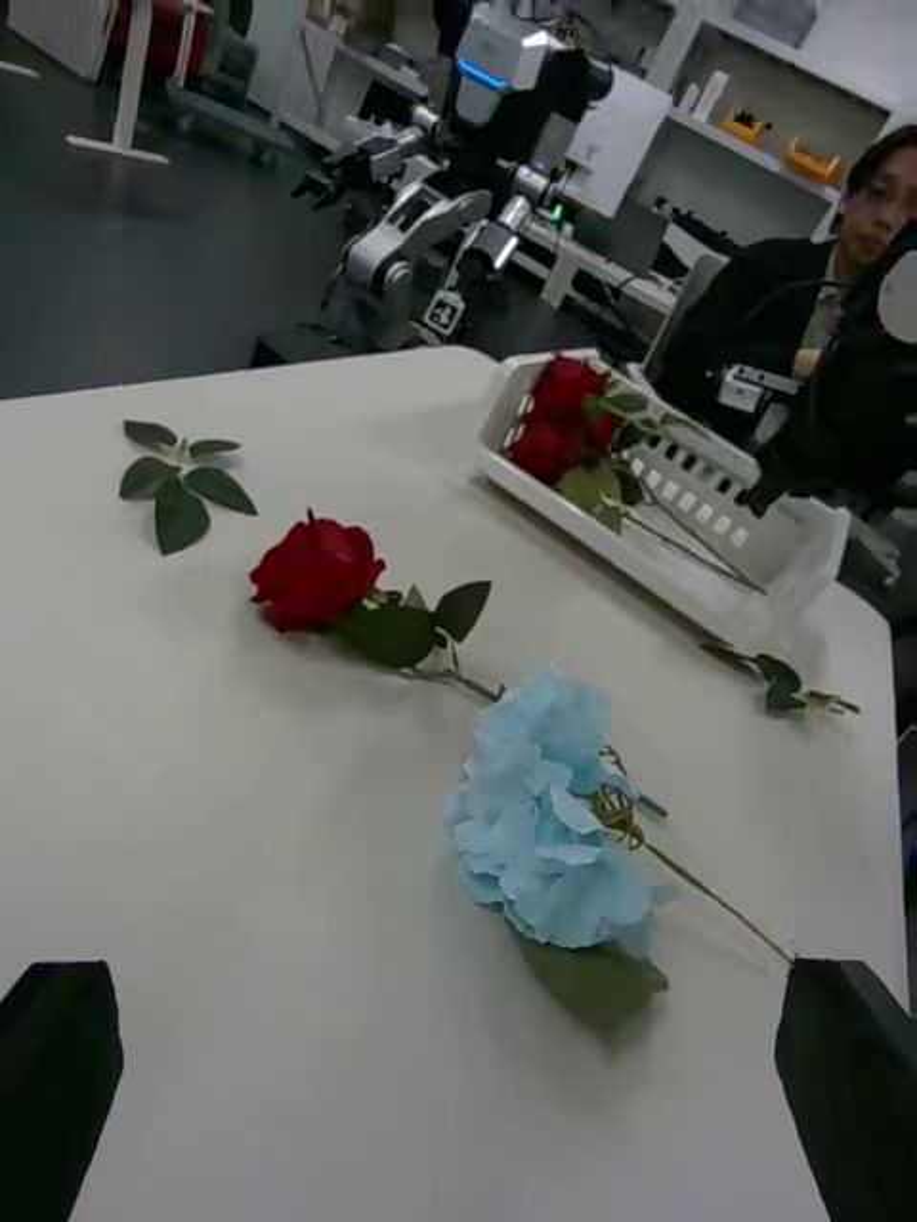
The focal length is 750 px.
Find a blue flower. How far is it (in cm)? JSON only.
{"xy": [516, 825], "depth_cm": 38.0}
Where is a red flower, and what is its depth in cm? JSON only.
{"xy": [319, 569], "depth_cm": 44.3}
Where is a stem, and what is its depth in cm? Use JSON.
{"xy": [648, 846], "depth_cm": 43.4}
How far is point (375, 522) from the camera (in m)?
0.628
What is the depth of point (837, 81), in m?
4.520
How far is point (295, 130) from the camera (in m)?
6.007
